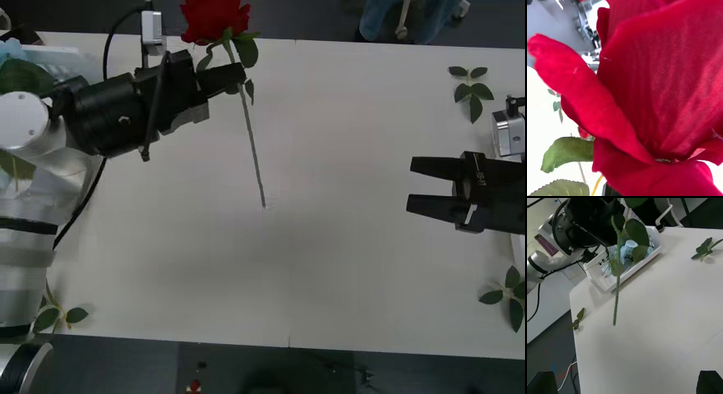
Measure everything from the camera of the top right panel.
Q1. Give me the range from the camera to the spot at pixel (562, 31).
(A) 3.59 m (B) 2.55 m (C) 1.81 m
A1. A

Q2. Give me the range from the camera to the spot at pixel (580, 18).
(A) 3.07 m (B) 9.39 m (C) 5.37 m (D) 16.43 m
A2. C

Q3. Give me the range from the camera to the spot at pixel (553, 25).
(A) 1.93 m (B) 1.16 m (C) 0.70 m (D) 3.19 m
A3. D

Q4. Give me the range from the camera to the spot at pixel (551, 19).
(A) 22.79 m (B) 6.22 m (C) 3.25 m (D) 11.90 m
A4. C

Q5. Give me the range from the camera to the spot at pixel (544, 182).
(A) 0.44 m (B) 0.23 m
A5. A

Q6. Give me the range from the camera to the spot at pixel (563, 3).
(A) 6.86 m (B) 4.51 m
A6. B

